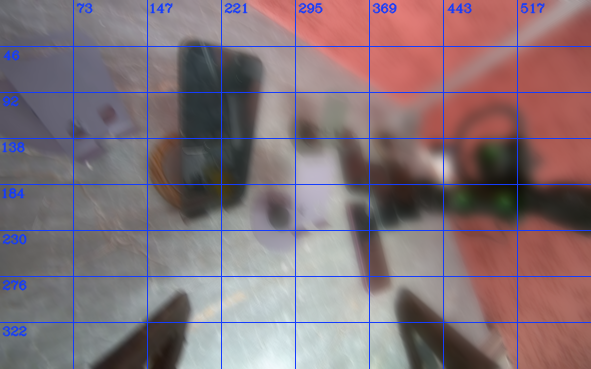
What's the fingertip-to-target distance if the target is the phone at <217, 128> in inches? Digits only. 5.8
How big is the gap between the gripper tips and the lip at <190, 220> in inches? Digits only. 6.0
